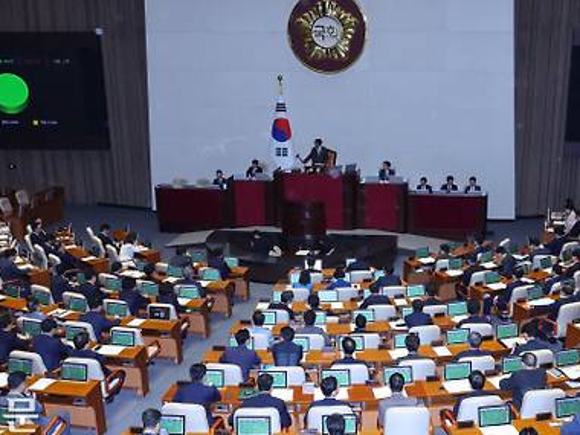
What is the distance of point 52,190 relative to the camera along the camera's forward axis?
2471cm

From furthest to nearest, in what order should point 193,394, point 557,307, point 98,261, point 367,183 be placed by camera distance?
point 367,183, point 98,261, point 557,307, point 193,394

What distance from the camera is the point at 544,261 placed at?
16.0 meters

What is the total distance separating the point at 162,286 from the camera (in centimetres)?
1458

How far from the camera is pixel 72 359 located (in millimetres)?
11144

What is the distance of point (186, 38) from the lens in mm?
23781

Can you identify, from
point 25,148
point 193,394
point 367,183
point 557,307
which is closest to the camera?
point 193,394

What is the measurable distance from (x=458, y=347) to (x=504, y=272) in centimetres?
451

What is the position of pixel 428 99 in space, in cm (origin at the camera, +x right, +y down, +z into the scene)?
(427, -363, 2286)

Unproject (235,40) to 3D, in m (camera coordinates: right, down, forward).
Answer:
(-1.66, -5.48, 23.44)

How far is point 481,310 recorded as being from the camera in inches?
597

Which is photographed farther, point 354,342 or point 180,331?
point 180,331

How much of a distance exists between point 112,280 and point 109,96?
11.6m

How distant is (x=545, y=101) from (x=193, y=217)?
11.4m

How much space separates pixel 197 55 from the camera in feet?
78.2

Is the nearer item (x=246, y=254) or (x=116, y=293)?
(x=116, y=293)

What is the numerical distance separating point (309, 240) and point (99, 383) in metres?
9.43

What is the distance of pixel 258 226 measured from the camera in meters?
22.8

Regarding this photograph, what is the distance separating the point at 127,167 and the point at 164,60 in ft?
13.4

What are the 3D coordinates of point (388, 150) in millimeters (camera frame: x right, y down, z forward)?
(3120, -2127, 23533)

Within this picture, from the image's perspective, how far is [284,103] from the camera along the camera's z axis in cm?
2326

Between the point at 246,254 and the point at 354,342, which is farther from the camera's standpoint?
the point at 246,254

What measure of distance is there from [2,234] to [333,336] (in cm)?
1019
